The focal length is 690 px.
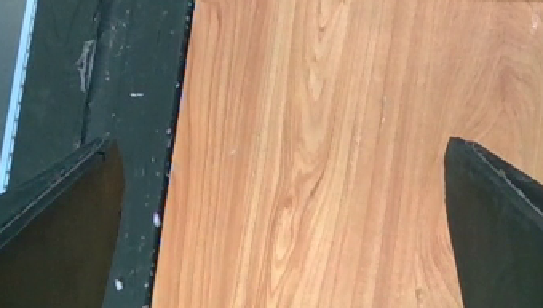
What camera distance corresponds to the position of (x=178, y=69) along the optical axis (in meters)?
0.38

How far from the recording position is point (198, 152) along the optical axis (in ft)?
1.22

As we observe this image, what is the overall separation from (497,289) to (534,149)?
19.3 centimetres

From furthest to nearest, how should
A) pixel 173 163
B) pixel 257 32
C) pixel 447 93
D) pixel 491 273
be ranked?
pixel 173 163, pixel 257 32, pixel 447 93, pixel 491 273

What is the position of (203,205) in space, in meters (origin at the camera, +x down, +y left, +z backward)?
(0.026, 0.036, -0.369)

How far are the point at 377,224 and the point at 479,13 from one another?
0.11 metres

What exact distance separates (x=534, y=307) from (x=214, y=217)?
0.907 feet

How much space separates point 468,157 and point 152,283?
11.06 inches

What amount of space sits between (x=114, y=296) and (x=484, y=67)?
0.770 feet

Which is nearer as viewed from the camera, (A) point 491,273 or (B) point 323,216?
(A) point 491,273

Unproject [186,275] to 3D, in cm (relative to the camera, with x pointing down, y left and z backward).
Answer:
(6.3, 4.5, -37.2)

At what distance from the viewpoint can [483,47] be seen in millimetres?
301

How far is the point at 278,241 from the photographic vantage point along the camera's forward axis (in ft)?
1.14

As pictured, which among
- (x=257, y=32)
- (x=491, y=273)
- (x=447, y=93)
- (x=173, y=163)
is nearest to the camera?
(x=491, y=273)

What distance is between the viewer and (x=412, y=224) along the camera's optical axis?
1.029 ft

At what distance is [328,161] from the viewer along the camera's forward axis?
335 mm

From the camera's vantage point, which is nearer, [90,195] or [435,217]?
[90,195]

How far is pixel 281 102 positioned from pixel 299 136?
0.066 ft

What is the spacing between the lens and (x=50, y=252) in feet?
0.35

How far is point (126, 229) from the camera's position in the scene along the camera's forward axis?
1.278 feet

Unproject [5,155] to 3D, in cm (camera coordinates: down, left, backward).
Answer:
(0.0, 16.8, -43.8)

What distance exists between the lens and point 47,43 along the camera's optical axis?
0.42 metres

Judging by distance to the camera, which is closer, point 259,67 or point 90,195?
point 90,195
